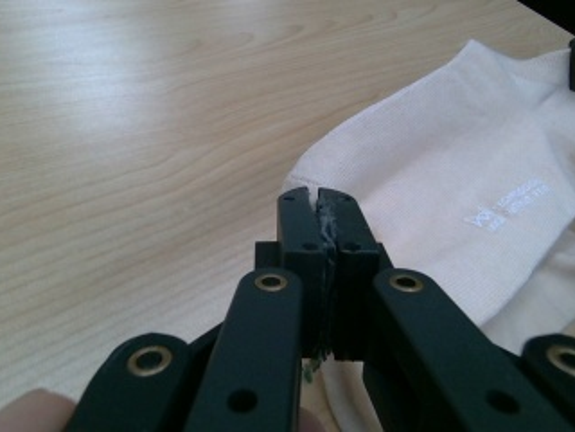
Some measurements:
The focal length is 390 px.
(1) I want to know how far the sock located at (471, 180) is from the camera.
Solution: 14.2 cm.
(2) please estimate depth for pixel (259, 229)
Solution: Maybe 18.7 cm.
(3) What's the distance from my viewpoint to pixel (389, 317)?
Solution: Maybe 6.7 cm.
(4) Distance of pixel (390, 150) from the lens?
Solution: I'd estimate 12.9 cm.
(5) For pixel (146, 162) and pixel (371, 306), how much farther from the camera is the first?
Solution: Roughly 11.9 cm.
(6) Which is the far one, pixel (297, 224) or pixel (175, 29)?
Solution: Pixel (175, 29) is more distant.
